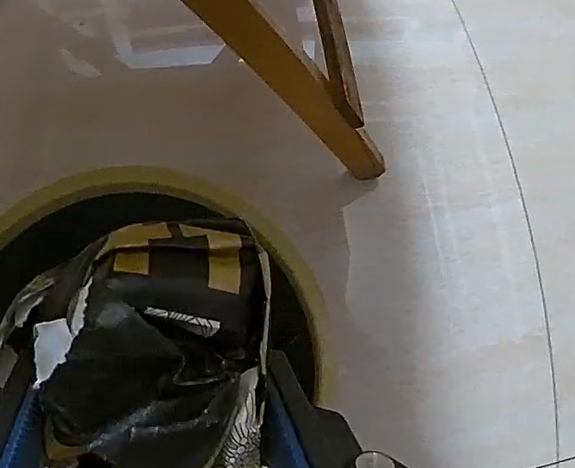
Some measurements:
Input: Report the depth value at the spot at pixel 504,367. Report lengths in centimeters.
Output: The camera is 58.6 centimeters from the spot at pixel 504,367.
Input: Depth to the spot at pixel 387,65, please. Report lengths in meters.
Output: Maybe 0.686 meters.
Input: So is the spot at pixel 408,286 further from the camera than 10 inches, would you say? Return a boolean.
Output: true
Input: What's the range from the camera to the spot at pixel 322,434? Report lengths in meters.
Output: Depth: 0.094 meters.
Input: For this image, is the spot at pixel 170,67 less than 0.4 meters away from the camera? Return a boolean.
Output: false
